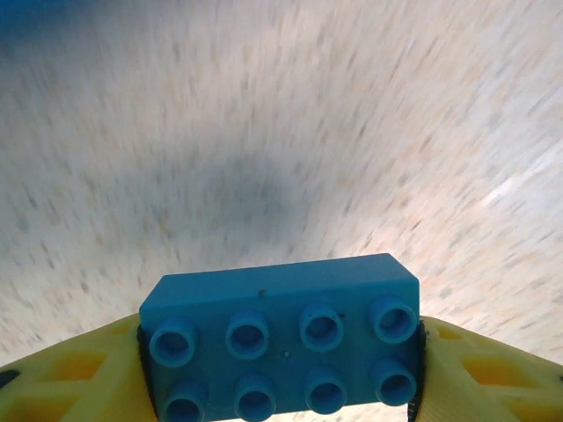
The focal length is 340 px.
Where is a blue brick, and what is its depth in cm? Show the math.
Pixel: (251, 343)
Edges: (148, 354), (417, 327)
Size in the image = sqrt((417 - 148)**2 + (354 - 327)**2) = 270 px
Physical size ~ 6.1 cm
Distance from the camera = focal length * physical size / size in the image = 340 * 6.1 / 270 = 7.7 cm
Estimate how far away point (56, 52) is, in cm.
13.4
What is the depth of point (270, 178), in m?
0.147
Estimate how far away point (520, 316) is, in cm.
16.4
